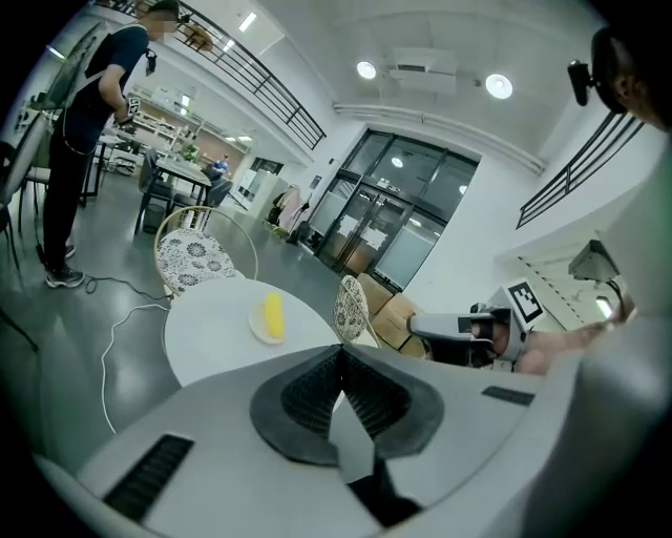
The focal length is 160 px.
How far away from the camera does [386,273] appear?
3.735 meters

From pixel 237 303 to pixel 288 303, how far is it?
7.57 inches

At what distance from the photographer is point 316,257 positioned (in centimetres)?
453.7

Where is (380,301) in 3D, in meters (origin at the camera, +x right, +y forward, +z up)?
(0.830, 3.025, -0.675)

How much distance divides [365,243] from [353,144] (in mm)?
3293

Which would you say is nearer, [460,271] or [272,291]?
[272,291]

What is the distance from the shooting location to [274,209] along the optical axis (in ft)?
14.508

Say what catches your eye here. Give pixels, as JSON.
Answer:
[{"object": "balcony railing", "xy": [257, 85]}]

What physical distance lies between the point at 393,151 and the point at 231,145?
18.329 ft

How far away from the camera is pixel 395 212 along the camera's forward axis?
3821 mm

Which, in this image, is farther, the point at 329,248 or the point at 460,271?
the point at 329,248

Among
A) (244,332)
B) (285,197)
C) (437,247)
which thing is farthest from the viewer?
(285,197)

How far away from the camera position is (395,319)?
90.77 inches

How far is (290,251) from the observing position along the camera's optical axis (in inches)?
150.36

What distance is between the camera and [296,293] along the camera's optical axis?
231.1cm

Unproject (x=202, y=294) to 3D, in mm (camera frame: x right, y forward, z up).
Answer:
(-362, 342, -74)

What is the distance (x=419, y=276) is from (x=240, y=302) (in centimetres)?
339.0

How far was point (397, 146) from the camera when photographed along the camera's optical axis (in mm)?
3965
